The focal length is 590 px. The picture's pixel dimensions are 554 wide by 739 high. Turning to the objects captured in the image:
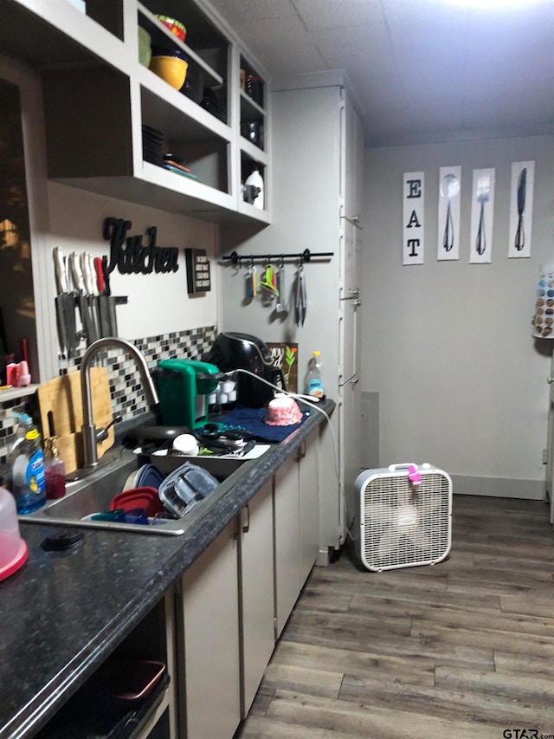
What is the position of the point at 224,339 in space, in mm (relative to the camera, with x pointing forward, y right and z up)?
(2613, -233, 135)

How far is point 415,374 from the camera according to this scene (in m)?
3.81

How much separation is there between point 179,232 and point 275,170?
586mm

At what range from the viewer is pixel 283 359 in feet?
9.34

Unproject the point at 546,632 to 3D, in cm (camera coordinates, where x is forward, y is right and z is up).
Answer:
(230, 105, -103)

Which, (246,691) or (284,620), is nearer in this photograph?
(246,691)

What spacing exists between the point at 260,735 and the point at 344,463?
52.1 inches

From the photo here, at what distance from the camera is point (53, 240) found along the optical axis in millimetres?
1707

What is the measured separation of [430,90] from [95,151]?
6.11 ft

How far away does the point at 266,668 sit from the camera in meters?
2.05

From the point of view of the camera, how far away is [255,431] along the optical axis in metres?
2.22

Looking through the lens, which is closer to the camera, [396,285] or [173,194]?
[173,194]

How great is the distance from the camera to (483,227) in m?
3.57

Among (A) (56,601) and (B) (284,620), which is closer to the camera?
(A) (56,601)

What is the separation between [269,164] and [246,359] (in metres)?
0.92

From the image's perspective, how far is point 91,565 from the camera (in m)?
1.16

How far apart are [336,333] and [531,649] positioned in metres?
1.49

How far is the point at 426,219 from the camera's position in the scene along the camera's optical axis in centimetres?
365

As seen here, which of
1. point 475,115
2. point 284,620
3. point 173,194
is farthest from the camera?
point 475,115

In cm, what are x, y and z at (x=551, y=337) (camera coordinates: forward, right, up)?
(344, 161, 19)

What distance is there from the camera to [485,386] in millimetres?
3717

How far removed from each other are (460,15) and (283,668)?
237cm

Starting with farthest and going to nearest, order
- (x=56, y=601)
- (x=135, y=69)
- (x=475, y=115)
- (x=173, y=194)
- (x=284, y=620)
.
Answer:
(x=475, y=115)
(x=284, y=620)
(x=173, y=194)
(x=135, y=69)
(x=56, y=601)
